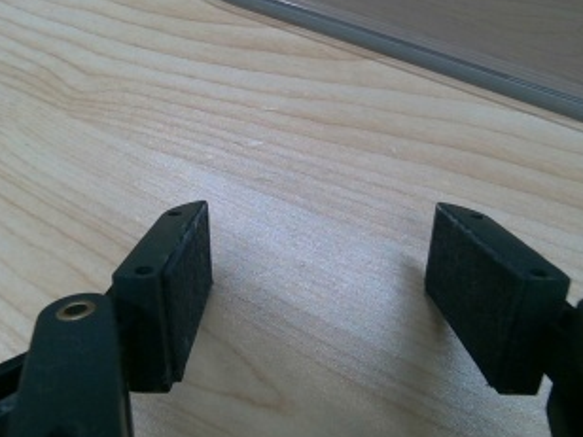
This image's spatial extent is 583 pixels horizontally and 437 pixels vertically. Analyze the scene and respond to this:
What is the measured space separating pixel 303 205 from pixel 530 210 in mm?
65

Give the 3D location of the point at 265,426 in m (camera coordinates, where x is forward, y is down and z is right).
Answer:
(0.090, 0.046, -0.006)

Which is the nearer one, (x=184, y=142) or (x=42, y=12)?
(x=184, y=142)

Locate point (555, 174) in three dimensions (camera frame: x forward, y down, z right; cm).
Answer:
(12.4, -1.3, 8.0)

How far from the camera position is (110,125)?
0.13m

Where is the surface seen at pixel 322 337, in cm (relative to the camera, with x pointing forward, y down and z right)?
(9.9, 2.9, 0.8)

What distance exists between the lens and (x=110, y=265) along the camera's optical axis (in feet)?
0.35

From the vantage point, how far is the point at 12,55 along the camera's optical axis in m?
0.15

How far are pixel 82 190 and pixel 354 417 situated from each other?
96 mm

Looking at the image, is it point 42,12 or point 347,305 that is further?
point 42,12

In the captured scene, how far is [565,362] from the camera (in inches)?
2.49

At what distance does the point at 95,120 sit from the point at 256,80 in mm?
55

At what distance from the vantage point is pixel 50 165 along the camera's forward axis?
0.12 meters

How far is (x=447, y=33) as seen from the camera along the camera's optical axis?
153mm

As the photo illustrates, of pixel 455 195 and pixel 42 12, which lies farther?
pixel 42 12

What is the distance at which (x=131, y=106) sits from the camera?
13.6 cm

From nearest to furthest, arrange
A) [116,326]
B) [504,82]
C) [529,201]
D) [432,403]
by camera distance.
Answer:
[116,326] < [432,403] < [529,201] < [504,82]

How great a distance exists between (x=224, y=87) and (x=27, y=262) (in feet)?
0.26

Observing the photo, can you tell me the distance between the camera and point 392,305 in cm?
10.4

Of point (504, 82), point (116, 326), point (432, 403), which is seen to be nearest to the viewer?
point (116, 326)

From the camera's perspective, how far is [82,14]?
16.0 cm

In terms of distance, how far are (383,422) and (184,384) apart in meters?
0.04

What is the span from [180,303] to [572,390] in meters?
0.06
